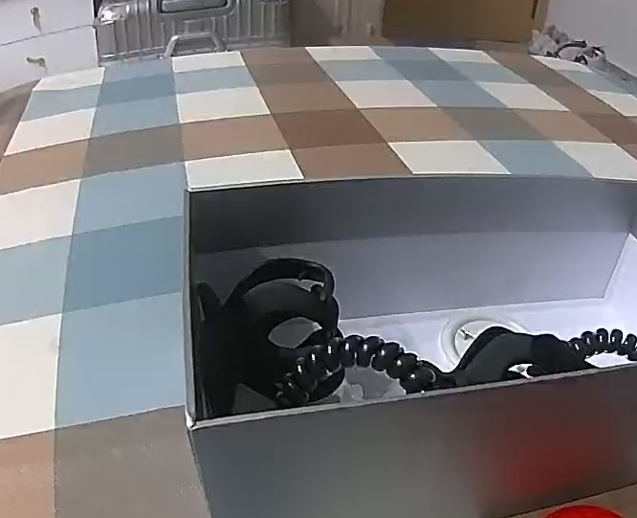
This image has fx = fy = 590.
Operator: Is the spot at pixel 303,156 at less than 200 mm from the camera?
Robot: No
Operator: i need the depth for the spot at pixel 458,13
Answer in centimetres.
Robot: 220.8 cm
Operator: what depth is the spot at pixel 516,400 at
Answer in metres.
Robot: 0.124 m
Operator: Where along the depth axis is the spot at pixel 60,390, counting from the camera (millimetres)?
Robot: 199 mm
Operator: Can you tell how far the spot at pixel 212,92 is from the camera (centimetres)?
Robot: 44.8 cm
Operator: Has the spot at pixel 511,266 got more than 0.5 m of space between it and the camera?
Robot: No
